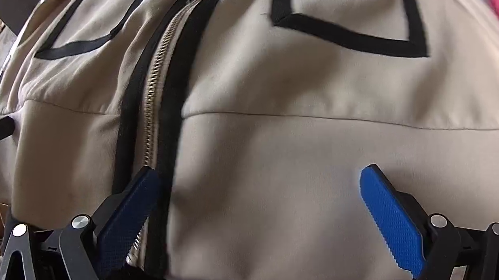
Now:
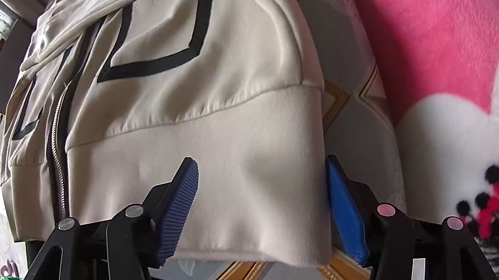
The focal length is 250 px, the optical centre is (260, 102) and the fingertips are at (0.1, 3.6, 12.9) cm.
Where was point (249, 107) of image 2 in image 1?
out of view
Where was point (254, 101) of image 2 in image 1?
out of view
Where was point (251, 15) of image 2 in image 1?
[468, 38]
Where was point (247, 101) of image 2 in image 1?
out of view
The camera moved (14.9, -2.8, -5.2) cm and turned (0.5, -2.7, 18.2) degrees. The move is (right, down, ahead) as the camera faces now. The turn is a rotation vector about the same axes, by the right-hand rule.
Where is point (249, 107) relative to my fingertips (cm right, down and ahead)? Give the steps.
Same point in image 1: out of view, so can't triangulate
Depth by eye ≈ 14.5 cm
Right of the camera = (x − centre x) × depth / focal length = (249 − 260) × 14.5 / 250 = -0.6 cm
Down from the camera = (y − centre y) × depth / focal length = (107 − 102) × 14.5 / 250 = 0.3 cm
Offset = (right, down, depth) − fingertips = (-0.6, 0.3, 14.5) − (0.1, 3.6, 12.9) = (-0.7, -3.3, 1.6) cm
Between the fingers? no
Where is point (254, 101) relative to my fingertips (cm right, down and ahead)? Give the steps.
Same point in image 1: out of view, so can't triangulate
Depth by eye ≈ 14.4 cm
Right of the camera = (x − centre x) × depth / focal length = (254 − 260) × 14.4 / 250 = -0.3 cm
Down from the camera = (y − centre y) × depth / focal length = (101 − 102) × 14.4 / 250 = -0.1 cm
Offset = (right, down, depth) − fingertips = (-0.3, -0.1, 14.4) − (0.1, 3.6, 12.9) = (-0.4, -3.7, 1.5) cm
Between the fingers? no
